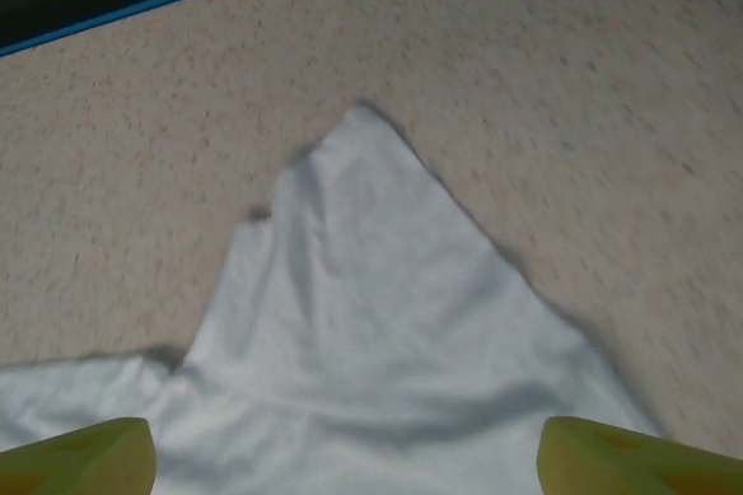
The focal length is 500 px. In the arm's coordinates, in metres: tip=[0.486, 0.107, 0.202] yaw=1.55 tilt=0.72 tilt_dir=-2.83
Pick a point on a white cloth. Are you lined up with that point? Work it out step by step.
White cloth: pixel (356, 404)
Spot straight below the gripper: (438, 391)
Gap right in the picture ≈ -0.045 m
Gap up in the picture ≈ -0.007 m
Picture right, in the arm's axes = (cos(yaw), sin(yaw)) = (cos(1.55), sin(1.55)) = (0.021, 1.000)
Picture up, in the arm's axes = (-sin(yaw), cos(yaw)) = (-1.000, 0.021)
Move = gap right × picture right + gap up × picture up = -0.045 × (0.021, 1.000) + (-0.007) × (-1.000, 0.021) = (0.006, -0.045) m
New position = tip + move = (0.486, 0.107) + (0.006, -0.045) = (0.492, 0.062) m
Length of the move = √(0.006² + (-0.045)²) = 0.045 m
Lined up (within 0.02 m)? 0.045 ≥ 0.02, so no
